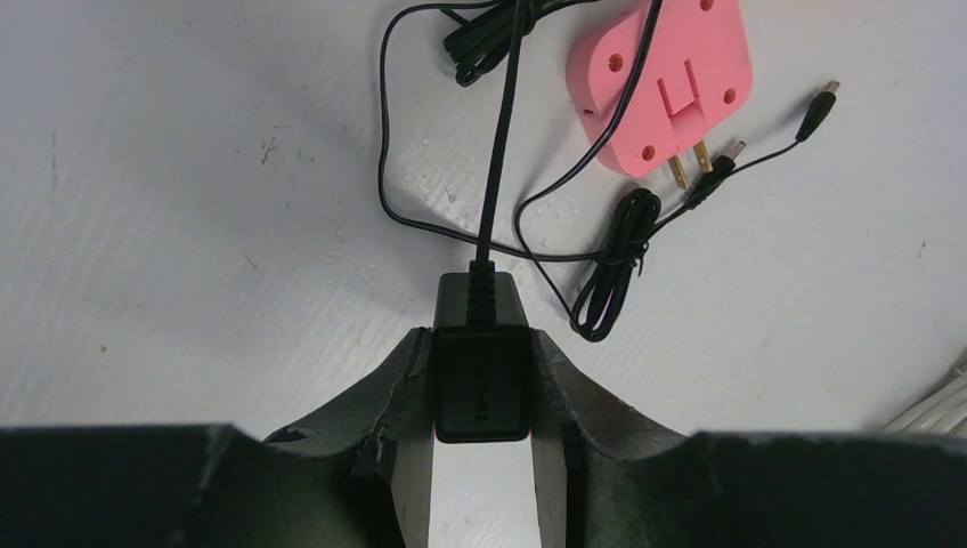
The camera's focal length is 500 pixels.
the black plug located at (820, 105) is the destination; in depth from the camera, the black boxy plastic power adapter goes farther
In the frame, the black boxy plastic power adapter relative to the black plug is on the left.
